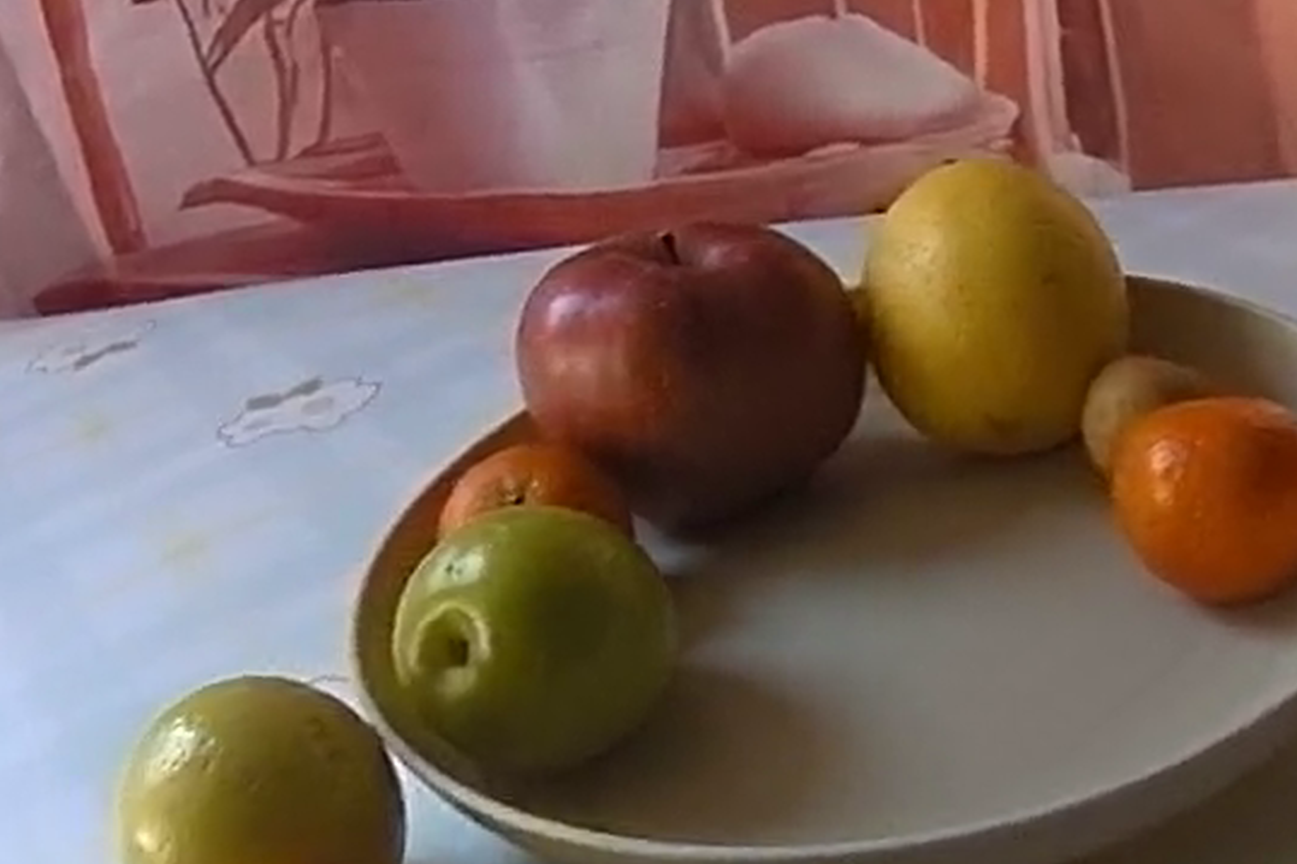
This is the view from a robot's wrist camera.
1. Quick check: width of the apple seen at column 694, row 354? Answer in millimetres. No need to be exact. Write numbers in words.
Sixty-seven millimetres.
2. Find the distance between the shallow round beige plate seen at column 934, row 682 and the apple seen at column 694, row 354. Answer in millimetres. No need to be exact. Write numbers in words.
Eighty-one millimetres.
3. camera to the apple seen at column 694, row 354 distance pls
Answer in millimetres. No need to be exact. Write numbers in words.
Three hundred forty-five millimetres.
